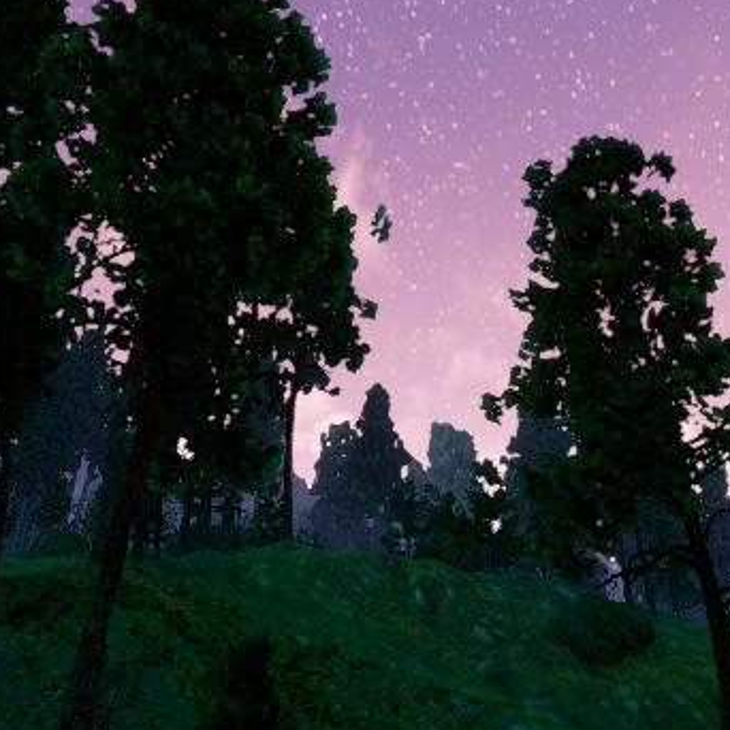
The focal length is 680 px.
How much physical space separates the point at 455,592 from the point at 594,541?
1317 inches

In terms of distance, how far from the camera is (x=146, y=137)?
14.3 metres

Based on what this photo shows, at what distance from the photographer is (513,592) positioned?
5146 centimetres

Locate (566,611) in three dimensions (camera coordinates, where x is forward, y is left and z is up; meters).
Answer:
(48.89, -12.97, -15.93)

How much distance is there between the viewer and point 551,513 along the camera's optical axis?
18204 mm

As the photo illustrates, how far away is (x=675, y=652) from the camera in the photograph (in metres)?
46.9

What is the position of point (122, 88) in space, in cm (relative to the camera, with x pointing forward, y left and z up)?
(1284, 491, 560)

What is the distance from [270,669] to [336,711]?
4.57 m

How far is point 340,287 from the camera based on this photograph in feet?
56.5

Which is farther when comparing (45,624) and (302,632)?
(302,632)

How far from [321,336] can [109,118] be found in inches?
1801

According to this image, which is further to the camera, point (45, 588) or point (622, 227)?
point (45, 588)

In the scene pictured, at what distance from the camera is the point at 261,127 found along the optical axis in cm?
1432

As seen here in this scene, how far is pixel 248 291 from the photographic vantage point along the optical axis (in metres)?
14.6

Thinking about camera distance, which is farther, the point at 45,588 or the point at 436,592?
the point at 436,592

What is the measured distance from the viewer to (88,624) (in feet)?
44.9

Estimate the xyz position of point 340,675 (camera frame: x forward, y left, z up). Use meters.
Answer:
(34.10, 1.41, -14.44)

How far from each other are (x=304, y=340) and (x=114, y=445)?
71.5 feet

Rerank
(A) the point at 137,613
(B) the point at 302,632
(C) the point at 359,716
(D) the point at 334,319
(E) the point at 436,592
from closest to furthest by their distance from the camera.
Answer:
(A) the point at 137,613, (C) the point at 359,716, (B) the point at 302,632, (E) the point at 436,592, (D) the point at 334,319

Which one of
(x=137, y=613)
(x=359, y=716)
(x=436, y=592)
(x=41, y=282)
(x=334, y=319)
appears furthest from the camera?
(x=334, y=319)

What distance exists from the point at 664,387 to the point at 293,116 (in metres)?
11.2

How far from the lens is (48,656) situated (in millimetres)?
23019

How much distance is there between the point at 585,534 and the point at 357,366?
42813mm
